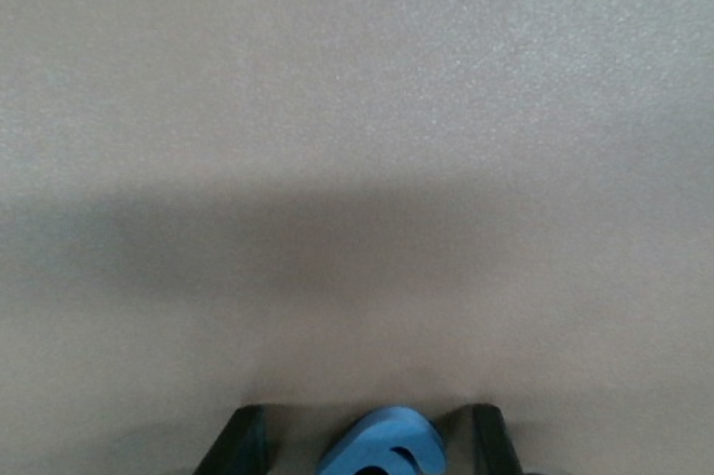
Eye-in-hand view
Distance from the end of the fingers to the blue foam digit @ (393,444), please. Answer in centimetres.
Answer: about 2.4 centimetres
